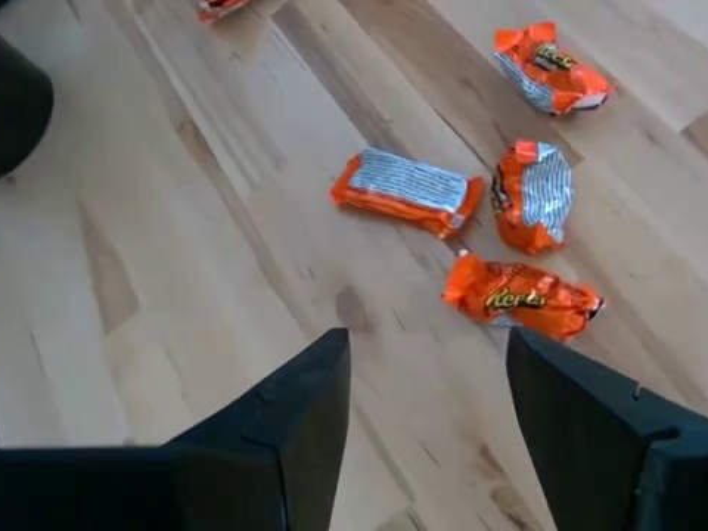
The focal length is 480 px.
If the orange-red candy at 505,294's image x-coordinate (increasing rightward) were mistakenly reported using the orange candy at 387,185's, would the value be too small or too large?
too small
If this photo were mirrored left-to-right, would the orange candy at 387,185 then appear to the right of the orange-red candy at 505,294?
yes
